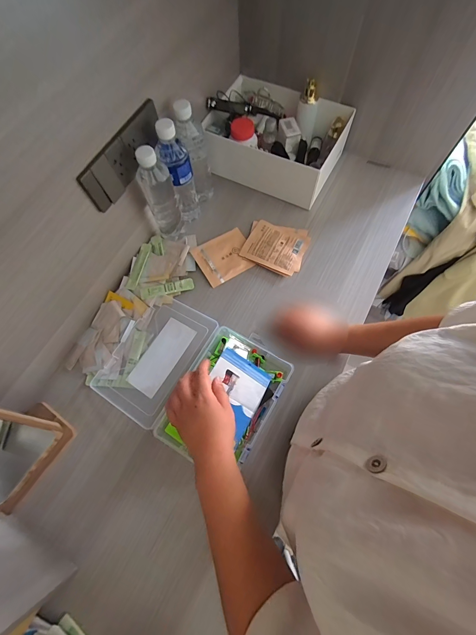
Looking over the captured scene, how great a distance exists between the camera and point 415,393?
0.233 m

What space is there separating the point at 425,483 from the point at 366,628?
3.54 inches

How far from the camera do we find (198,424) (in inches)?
15.37

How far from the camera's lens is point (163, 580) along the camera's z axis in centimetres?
49.0

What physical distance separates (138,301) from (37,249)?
0.200 meters

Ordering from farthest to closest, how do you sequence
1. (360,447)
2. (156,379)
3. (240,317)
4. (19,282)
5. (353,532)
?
(240,317), (156,379), (19,282), (360,447), (353,532)

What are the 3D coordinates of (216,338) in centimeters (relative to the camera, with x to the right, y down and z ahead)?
(-4.2, 4.1, 57.1)

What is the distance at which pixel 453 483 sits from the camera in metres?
0.182

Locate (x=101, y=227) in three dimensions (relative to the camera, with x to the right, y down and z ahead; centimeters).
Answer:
(-26.3, -17.3, 55.7)

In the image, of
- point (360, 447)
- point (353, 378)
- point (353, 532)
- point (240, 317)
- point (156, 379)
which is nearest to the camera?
point (353, 532)

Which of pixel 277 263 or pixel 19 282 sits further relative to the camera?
pixel 277 263

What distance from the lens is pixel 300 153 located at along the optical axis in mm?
663

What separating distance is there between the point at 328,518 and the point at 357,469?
4.4 cm

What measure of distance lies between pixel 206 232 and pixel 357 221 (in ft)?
1.202

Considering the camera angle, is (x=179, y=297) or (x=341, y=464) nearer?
(x=341, y=464)

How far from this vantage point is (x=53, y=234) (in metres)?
0.454

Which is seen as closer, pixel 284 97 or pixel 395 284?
pixel 284 97

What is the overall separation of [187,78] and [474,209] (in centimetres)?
76.6

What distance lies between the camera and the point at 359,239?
0.657 m

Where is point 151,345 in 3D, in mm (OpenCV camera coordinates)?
(-172, 55, 572)

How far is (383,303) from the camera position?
1.013 meters

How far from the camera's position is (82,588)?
0.455m

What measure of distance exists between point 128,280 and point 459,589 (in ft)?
2.075
